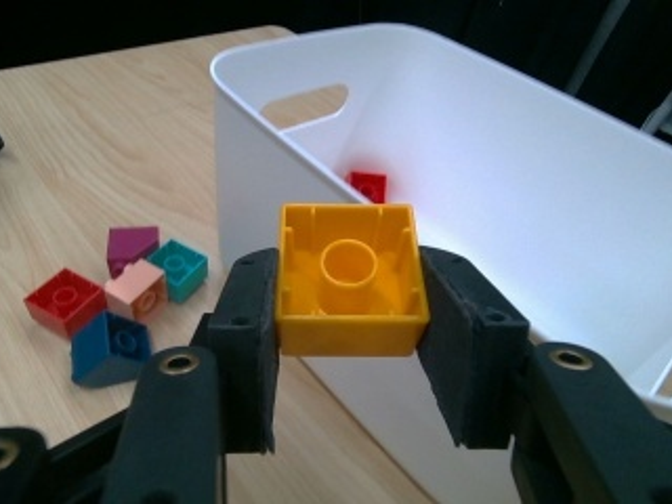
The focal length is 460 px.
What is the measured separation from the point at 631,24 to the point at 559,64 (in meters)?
0.341

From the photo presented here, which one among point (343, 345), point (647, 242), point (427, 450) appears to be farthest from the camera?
point (647, 242)

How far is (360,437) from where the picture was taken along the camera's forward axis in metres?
0.261

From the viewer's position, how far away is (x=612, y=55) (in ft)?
5.969

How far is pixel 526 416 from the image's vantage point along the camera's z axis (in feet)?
0.237

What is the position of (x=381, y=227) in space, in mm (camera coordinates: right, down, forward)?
(11, -6, 110)

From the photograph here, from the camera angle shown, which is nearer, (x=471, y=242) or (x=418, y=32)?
(x=418, y=32)

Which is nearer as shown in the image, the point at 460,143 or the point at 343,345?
the point at 343,345

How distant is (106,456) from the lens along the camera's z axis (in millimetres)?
62

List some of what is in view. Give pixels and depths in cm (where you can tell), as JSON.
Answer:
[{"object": "orange brick", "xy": [349, 278]}, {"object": "white bin", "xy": [538, 179], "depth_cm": 30.7}, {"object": "red brick", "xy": [368, 185]}]

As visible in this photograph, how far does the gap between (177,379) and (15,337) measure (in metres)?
0.263

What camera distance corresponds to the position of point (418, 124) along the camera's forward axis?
1.156 feet

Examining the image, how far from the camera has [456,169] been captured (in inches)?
13.69

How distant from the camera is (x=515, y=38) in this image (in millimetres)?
1872

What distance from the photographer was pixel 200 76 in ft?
1.748

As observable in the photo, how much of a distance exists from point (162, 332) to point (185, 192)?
5.64 inches

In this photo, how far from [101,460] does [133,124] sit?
43.9cm

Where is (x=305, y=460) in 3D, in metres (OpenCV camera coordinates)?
(-0.017, 0.113, 0.245)
